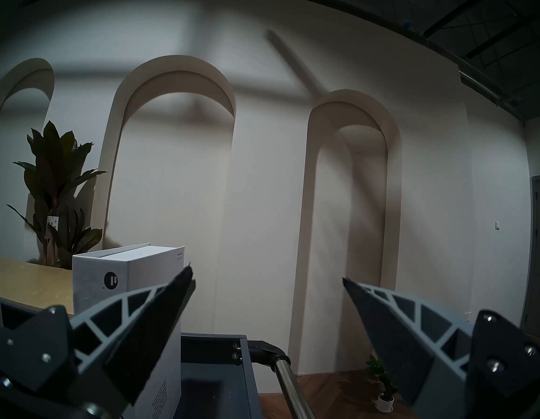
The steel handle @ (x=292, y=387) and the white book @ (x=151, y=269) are 0.254m apart.
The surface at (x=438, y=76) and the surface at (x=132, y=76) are 2.709m apart.
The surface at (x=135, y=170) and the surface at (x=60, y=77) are 0.884m apart.
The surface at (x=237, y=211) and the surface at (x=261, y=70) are 1.021m apart.
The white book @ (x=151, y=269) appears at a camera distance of 0.204m.
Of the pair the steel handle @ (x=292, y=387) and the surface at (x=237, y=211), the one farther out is the surface at (x=237, y=211).
